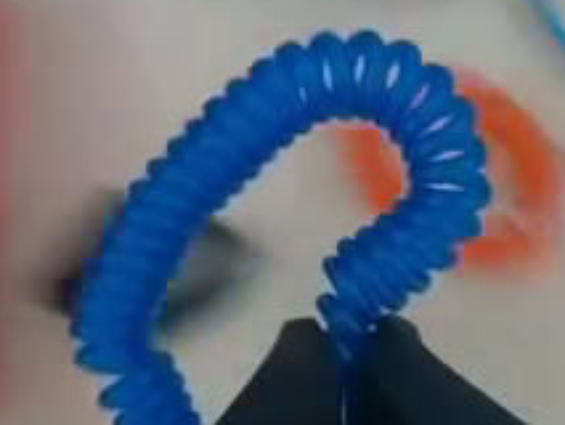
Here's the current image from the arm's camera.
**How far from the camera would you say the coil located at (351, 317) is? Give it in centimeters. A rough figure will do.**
Approx. 10 cm

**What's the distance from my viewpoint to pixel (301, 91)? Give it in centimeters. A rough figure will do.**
Approx. 11 cm

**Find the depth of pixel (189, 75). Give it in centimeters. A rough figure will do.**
Approx. 24 cm

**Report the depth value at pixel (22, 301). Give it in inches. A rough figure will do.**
Approx. 9 in

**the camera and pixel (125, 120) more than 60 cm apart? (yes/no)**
No

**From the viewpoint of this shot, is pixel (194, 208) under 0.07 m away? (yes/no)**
No

